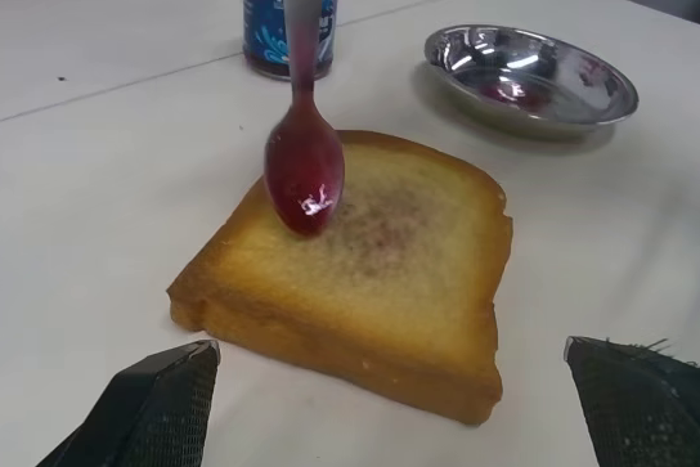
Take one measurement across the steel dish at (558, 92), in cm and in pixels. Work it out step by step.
Real size ≈ 13.2 cm
Edge pixels: (425, 57), (634, 112)
Apparent size = sqrt((634 - 425)^2 + (112 - 57)^2) = 216 px
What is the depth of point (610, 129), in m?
0.343
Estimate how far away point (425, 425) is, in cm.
17.0
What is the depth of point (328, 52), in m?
0.322
